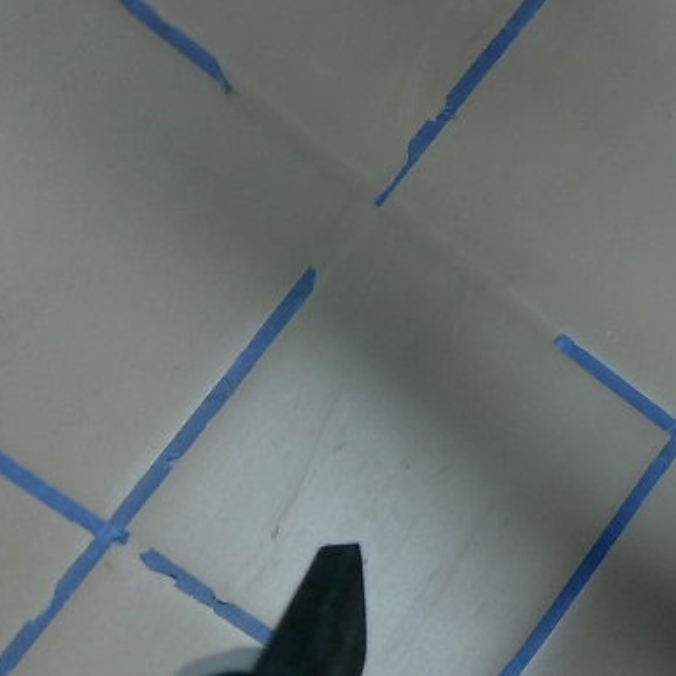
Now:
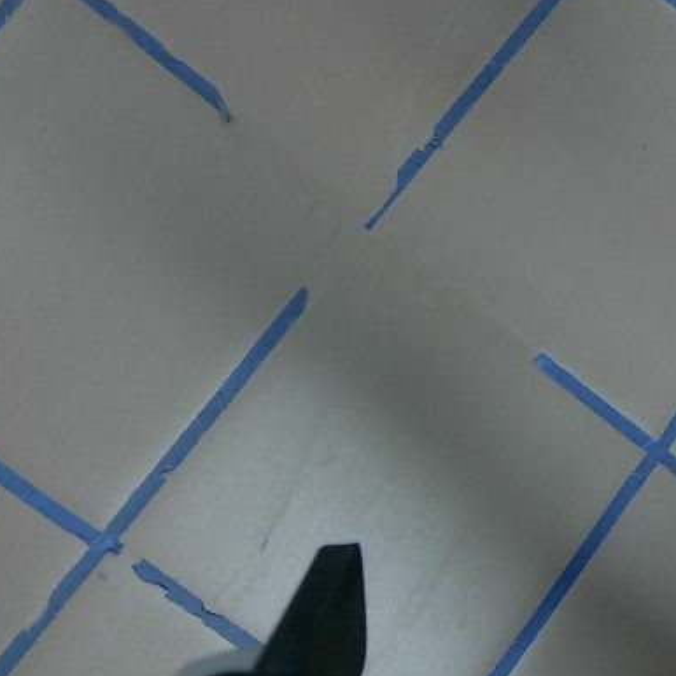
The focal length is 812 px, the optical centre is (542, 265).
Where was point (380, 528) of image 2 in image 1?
[396, 514]
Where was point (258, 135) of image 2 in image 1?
[260, 106]
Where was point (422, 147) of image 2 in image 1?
[434, 119]
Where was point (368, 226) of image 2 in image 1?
[378, 202]
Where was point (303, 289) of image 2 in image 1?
[311, 269]
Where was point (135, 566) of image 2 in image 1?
[143, 555]
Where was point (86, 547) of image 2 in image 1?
[91, 536]
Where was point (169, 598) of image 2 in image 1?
[178, 587]
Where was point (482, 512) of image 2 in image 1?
[500, 498]
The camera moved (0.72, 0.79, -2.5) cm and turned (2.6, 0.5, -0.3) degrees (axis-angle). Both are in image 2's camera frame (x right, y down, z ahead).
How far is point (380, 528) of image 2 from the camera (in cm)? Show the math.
Same point in image 1: (396, 514)
Lens distortion: small
Without the rotation = (396, 514) rotated by (-2.6, -0.5, 0.3) degrees = (385, 555)
Shift in y = 555 - 528 = 27 px
Pixels from centre = 555 - 265 = 290 px
Depth = (focal length × move down - pixels from centre × move ahead) / shift = (812 × 0.79 - 290 × (-2.5)) / 27 = (641.48 - (-725)) / 27 = 1366.48 / 27 = 50.6 cm
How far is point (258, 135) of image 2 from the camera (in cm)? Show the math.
Same point in image 1: (260, 106)
Lens distortion: small
Without the rotation = (260, 106) rotated by (-2.6, -0.5, 0.3) degrees = (255, 142)
Shift in y = 142 - 135 = 7 px, too small to triangulate
Depth ≈ 49.3 cm
